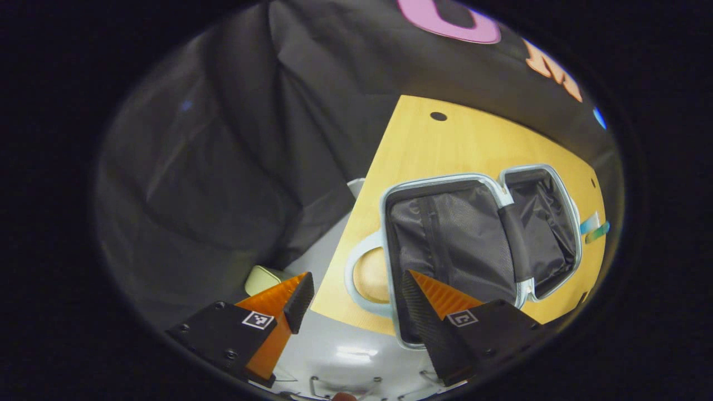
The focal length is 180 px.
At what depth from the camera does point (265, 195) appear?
1.998 feet

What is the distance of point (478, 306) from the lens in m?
0.06

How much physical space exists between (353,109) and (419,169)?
1.524 ft

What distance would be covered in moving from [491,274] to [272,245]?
80.5 centimetres

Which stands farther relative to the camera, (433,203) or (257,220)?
(257,220)

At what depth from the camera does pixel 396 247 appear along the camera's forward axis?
260mm

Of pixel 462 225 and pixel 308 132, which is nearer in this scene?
pixel 462 225

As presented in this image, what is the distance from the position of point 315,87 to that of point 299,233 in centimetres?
80.3

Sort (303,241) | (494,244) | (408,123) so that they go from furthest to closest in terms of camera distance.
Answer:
(303,241) > (408,123) > (494,244)

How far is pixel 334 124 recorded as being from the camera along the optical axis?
2.360 ft

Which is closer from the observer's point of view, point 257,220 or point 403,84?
point 403,84

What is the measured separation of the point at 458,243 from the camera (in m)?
0.25

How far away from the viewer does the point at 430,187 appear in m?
0.29

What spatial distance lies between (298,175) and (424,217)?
0.61 meters

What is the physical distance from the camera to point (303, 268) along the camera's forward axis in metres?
0.95

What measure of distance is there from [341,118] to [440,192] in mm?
600

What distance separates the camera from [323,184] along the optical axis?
888 millimetres

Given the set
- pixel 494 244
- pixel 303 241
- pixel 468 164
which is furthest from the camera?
pixel 303 241

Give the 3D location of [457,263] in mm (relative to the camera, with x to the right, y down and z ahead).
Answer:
(160, 106, 235)

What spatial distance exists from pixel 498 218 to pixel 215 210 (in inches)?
27.18

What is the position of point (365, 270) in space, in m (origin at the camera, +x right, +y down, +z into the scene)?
(0.016, 0.131, 0.293)

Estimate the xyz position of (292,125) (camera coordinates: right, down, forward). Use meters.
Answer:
(-0.238, -0.336, 0.579)

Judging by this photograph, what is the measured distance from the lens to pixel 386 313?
0.21 m
